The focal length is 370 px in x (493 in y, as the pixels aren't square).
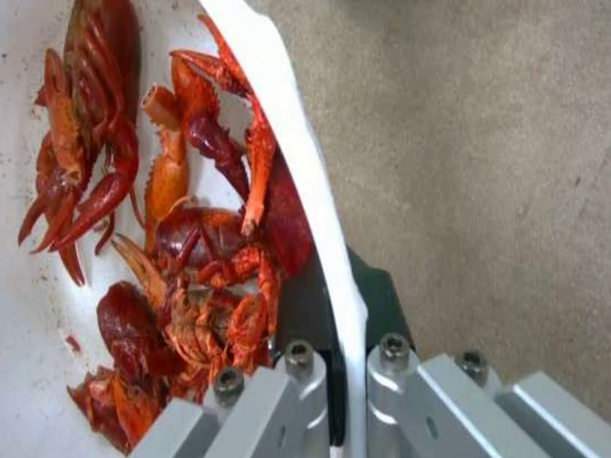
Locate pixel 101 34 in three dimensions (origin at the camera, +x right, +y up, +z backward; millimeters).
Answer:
(-91, 65, -160)

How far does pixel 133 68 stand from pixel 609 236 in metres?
0.687

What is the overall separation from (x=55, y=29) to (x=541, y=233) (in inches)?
26.31

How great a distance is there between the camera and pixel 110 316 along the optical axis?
185mm

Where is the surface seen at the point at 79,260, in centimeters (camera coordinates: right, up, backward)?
(-12.2, -1.3, -19.3)

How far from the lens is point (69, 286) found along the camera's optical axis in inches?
7.82

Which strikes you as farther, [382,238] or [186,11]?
[382,238]

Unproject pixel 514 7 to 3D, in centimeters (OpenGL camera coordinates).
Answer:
(33.9, 27.0, -59.5)

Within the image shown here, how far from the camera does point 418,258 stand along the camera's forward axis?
69.4 centimetres

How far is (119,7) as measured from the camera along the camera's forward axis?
16.0cm

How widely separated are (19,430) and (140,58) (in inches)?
6.42

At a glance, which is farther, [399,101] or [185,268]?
[399,101]

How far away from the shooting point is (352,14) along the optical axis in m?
0.714

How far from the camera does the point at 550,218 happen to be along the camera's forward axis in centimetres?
59.2

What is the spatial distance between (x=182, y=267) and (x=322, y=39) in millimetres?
655

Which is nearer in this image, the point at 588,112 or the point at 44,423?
the point at 44,423

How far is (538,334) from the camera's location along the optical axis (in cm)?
62.2

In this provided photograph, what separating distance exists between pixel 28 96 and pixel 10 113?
1.0 cm

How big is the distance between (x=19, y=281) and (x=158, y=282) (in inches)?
3.34

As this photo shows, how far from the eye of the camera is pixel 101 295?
193 mm

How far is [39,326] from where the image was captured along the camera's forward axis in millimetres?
198
